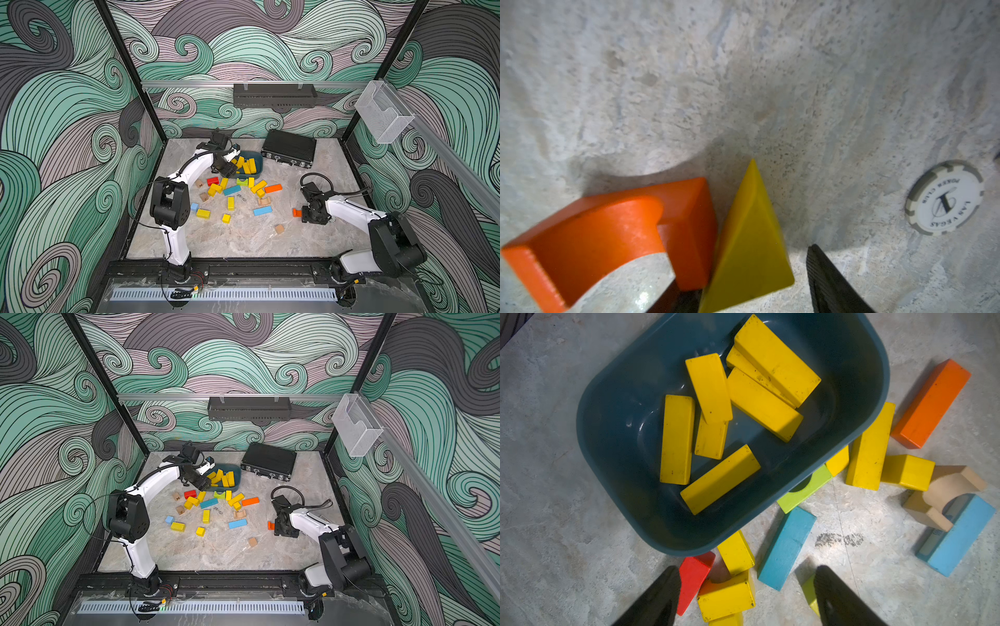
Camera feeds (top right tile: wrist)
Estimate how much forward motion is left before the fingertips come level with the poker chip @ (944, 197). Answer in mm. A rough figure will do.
12
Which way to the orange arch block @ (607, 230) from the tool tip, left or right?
left
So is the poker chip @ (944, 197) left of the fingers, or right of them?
right
